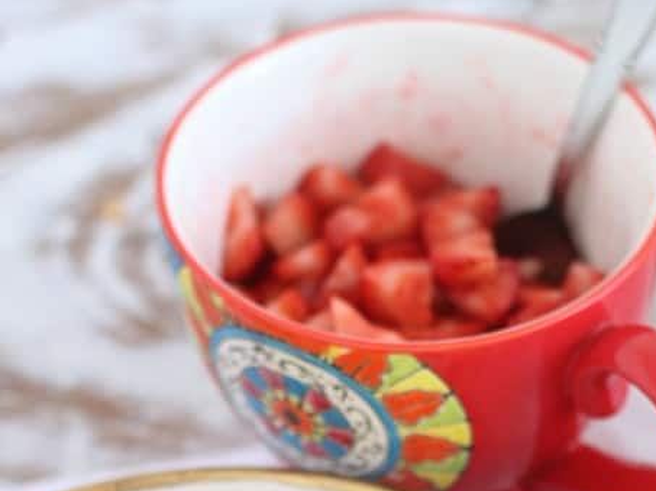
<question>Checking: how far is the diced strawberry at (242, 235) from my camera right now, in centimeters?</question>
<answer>71.1 centimeters.</answer>
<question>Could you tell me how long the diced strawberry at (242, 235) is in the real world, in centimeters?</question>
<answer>2.5 centimeters.</answer>
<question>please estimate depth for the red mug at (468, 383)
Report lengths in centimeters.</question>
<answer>65.0 centimeters.</answer>
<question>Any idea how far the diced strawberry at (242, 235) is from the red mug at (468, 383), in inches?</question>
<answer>3.8 inches.</answer>
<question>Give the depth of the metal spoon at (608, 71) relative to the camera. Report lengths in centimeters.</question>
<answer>70.6 centimeters.</answer>
